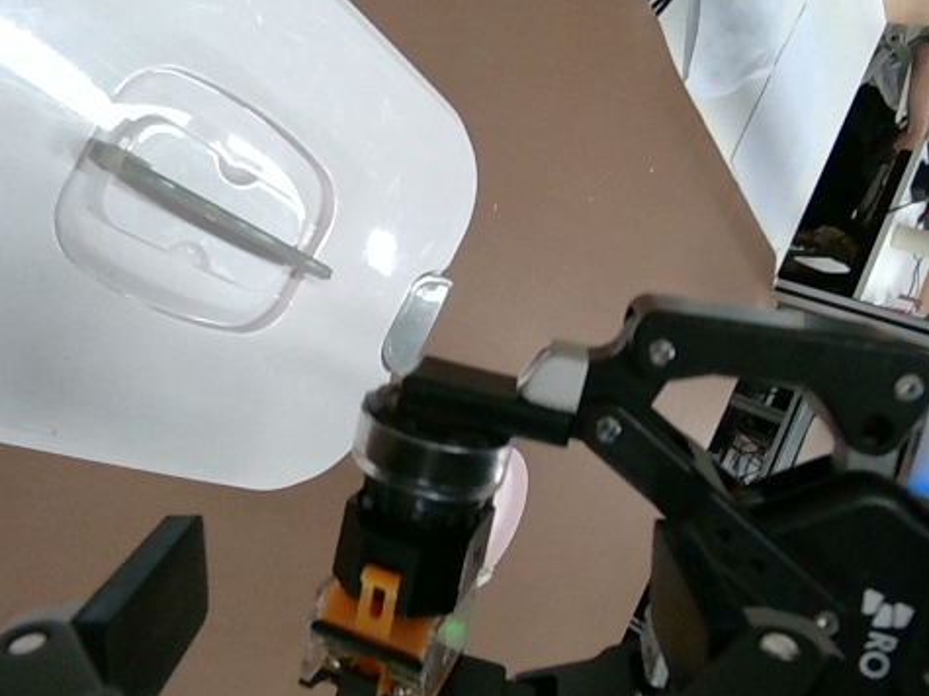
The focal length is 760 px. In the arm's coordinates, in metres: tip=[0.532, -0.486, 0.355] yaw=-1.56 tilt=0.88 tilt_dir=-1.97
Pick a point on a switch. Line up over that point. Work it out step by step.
Switch: pixel (417, 550)
Going straight down, the gripper lands at: (56, 305)
Gap right in the image ≈ 0.010 m
Gap up in the image ≈ -0.014 m
Image right, in the arm's axes = (cos(yaw), sin(yaw)) = (cos(-1.56), sin(-1.56)) = (0.011, -1.000)
Image up, in the arm's axes = (-sin(yaw), cos(yaw)) = (1.000, 0.011)
Move = gap right · image right + gap up · image up = 0.010 · (0.011, -1.000) + (-0.014) · (1.000, 0.011) = (-0.014, -0.010) m
Goal = tip + move = (0.532, -0.486) + (-0.014, -0.010) = (0.518, -0.496) m
Distance to move = √((-0.014)² + (-0.010)²) = 0.017 m
Lined up before moving (within 0.02 m)? 0.017 < 0.02, so yes
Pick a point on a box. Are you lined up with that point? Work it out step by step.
Box: pixel (77, 49)
Going straight down, the gripper lands at: (56, 305)
Gap right in the image ≈ 0.027 m
Gap up in the image ≈ 0.092 m
Image right, in the arm's axes = (cos(yaw), sin(yaw)) = (cos(-1.56), sin(-1.56)) = (0.011, -1.000)
Image up, in the arm's axes = (-sin(yaw), cos(yaw)) = (1.000, 0.011)
Move = gap right · image right + gap up · image up = 0.027 · (0.011, -1.000) + 0.092 · (1.000, 0.011) = (0.092, -0.026) m
Goal = tip + move = (0.532, -0.486) + (0.092, -0.026) = (0.624, -0.512) m
Distance to move = √(0.092² + (-0.026)²) = 0.096 m
Lined up (within 0.02 m)? 0.096 ≥ 0.02, so no
